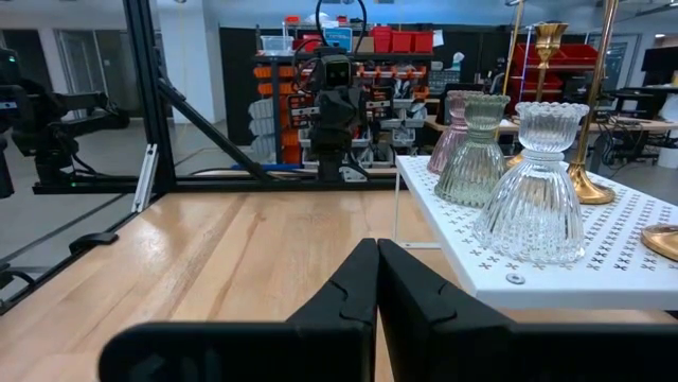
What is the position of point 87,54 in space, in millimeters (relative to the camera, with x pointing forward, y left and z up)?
(3947, 2952, 1604)

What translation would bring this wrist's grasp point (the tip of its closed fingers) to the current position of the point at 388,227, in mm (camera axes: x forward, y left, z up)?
(470, -70, -41)

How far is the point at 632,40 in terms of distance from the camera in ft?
13.457

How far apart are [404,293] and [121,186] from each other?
2.731 feet

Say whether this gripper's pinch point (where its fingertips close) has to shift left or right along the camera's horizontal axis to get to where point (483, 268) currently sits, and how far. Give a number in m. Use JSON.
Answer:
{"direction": "right", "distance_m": 0.073}

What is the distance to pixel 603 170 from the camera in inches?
104.49

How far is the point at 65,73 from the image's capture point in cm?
395.9

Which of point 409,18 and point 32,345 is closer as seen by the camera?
point 32,345

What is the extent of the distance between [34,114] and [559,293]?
0.901 meters

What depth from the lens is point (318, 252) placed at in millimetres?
499

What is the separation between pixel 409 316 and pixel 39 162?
91.8 centimetres

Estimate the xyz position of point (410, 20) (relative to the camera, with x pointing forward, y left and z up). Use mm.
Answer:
(4088, -838, 2059)

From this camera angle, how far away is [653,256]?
21.3cm

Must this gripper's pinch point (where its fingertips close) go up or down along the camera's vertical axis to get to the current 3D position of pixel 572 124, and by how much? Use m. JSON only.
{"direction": "up", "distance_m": 0.059}

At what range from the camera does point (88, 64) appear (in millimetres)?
3975

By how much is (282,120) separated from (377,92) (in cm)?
87.9

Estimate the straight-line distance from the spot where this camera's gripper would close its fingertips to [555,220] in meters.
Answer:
0.154

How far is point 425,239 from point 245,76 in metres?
3.780

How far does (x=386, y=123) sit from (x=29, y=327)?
83.24 inches

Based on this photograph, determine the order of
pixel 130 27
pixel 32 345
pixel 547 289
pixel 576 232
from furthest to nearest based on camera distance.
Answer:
pixel 130 27
pixel 32 345
pixel 576 232
pixel 547 289

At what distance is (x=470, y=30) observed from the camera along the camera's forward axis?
4351 mm

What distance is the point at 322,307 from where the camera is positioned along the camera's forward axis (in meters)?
0.063

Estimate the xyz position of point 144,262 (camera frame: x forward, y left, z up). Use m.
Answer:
(0.470, 0.271, -0.097)

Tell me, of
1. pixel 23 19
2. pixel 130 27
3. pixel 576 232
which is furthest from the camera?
pixel 23 19

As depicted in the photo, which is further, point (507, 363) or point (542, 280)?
point (542, 280)

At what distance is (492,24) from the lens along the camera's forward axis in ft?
14.019
